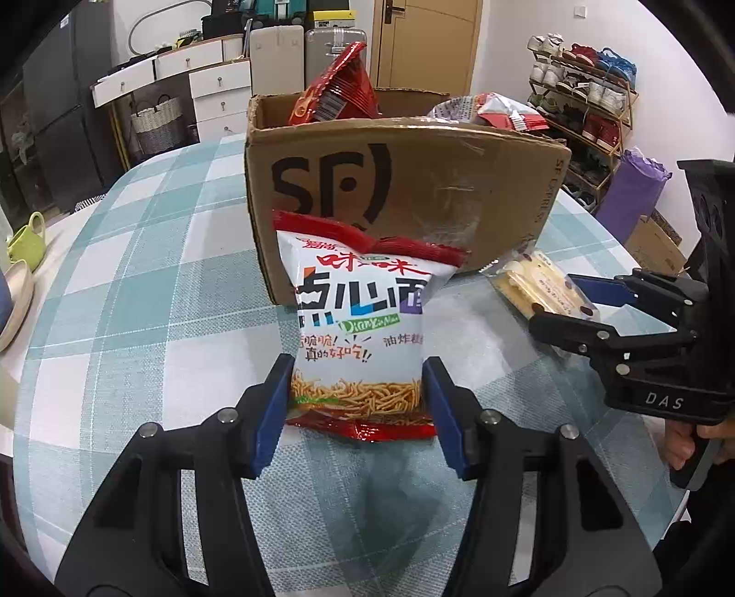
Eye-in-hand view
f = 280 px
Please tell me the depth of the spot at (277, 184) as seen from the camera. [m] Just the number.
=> 0.112
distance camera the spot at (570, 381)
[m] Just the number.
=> 0.149
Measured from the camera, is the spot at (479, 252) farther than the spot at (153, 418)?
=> Yes.
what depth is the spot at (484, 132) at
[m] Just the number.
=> 0.119
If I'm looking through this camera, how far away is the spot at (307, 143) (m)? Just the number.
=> 0.102
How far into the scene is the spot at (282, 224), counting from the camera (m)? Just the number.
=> 0.110
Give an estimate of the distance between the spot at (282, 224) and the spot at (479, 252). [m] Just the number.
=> 0.140
